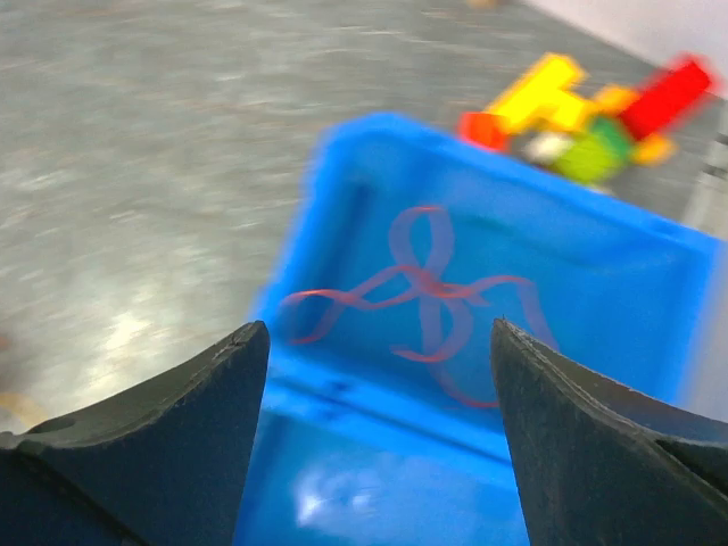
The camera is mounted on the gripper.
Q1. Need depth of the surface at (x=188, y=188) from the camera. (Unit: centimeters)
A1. 37.4 centimeters

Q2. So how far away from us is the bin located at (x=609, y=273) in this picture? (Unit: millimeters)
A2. 344 millimeters

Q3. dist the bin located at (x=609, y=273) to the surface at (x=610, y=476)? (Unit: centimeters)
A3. 30.8 centimeters

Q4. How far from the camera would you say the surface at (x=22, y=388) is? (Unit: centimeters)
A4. 36.0 centimeters

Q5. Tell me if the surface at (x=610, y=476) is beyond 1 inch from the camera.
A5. yes

